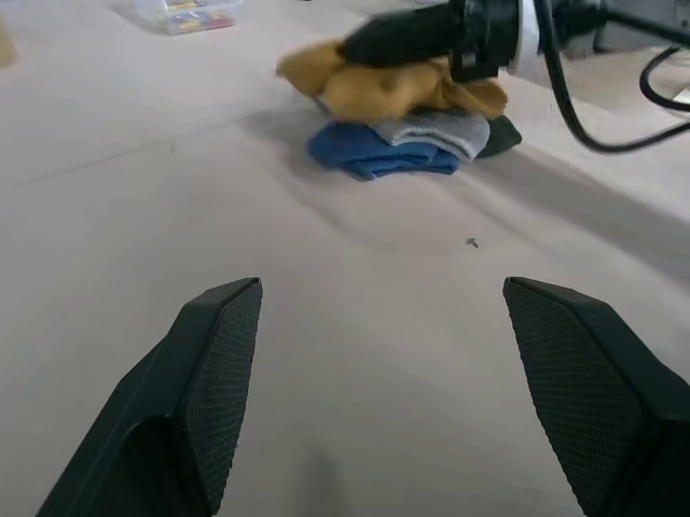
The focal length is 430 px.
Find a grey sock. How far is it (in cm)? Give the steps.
Location: (437, 129)
Edges: (385, 121), (487, 141)
Apparent span = √((487 - 385)² + (141 - 121)²) = 104 px
Physical span ≈ 7.4 cm
Distance = focal length × physical span / apparent span = 430 × 7.4 / 104 = 30.6 cm
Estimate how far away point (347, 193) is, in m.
0.268
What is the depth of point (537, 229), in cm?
27.1
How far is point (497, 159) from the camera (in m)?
0.325
